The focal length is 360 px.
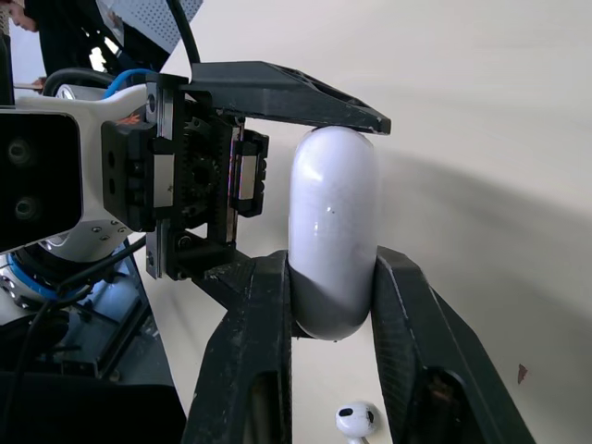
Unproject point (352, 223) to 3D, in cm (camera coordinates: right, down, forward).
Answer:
(1.2, 0.0, 7.8)

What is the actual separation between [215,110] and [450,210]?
11.9 centimetres

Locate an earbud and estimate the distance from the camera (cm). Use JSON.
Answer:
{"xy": [357, 421], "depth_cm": 15.8}

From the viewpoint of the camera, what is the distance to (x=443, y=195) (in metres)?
0.18

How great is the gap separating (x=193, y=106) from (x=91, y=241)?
0.527 feet

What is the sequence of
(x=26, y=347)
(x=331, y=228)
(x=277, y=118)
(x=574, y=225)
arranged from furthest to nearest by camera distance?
(x=26, y=347)
(x=574, y=225)
(x=277, y=118)
(x=331, y=228)

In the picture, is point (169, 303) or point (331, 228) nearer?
point (331, 228)

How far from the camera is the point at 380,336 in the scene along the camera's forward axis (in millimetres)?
78

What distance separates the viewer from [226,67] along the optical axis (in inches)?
4.51

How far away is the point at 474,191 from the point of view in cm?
17.3

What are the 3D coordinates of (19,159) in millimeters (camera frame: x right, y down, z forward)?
(-87, -20, 113)

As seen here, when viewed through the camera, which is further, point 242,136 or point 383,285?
point 242,136

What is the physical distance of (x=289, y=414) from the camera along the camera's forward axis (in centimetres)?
6.2

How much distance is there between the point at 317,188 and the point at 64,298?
263 millimetres

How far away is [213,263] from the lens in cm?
14.4

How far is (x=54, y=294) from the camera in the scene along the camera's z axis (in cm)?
25.9

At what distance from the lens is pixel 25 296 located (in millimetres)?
260

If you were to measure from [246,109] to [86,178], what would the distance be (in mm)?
70

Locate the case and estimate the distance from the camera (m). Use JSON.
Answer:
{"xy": [334, 213], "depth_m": 0.077}
